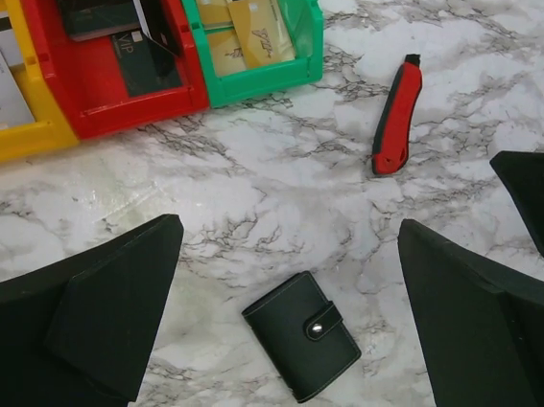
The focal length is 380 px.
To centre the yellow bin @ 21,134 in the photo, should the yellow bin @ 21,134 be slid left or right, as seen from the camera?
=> right
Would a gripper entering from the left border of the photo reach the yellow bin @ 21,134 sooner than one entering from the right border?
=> yes
